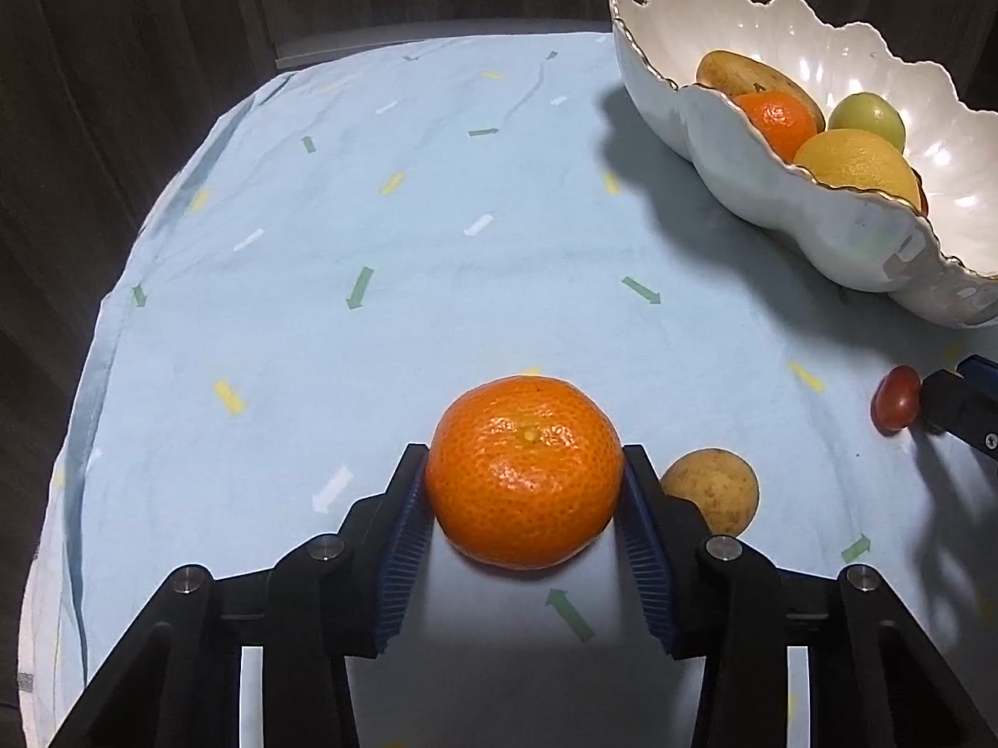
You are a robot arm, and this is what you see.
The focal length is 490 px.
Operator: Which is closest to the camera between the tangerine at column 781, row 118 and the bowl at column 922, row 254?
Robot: the bowl
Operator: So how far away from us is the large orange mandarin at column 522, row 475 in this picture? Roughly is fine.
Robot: 91mm
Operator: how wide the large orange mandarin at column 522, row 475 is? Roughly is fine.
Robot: 41mm
